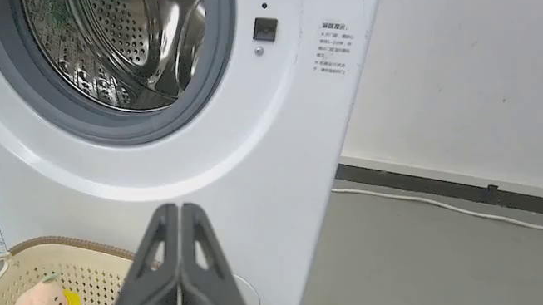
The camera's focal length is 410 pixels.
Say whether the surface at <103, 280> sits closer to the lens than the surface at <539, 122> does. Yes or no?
Yes.
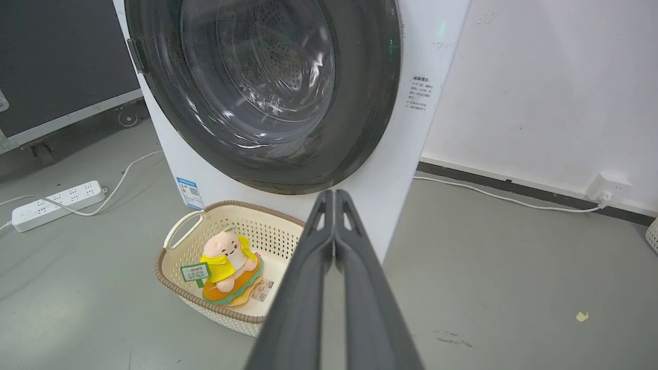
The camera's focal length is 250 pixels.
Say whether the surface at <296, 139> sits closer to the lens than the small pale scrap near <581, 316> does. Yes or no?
Yes.
